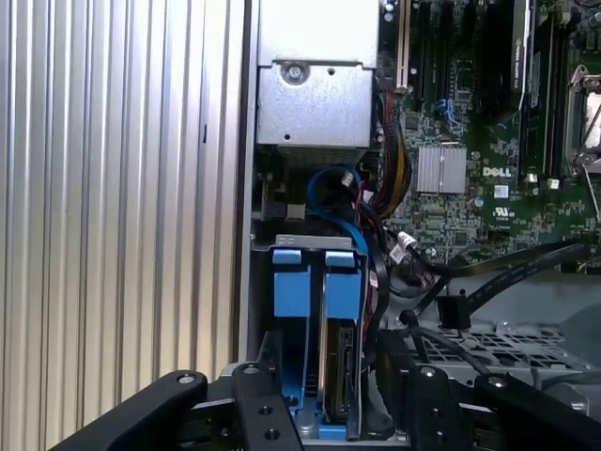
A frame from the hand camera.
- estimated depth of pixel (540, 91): 31.9 cm.
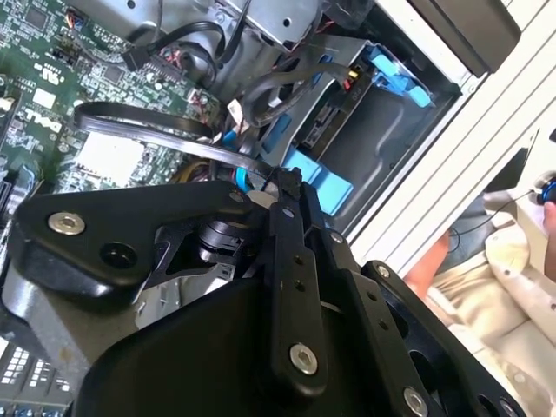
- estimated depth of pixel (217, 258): 10.6 cm.
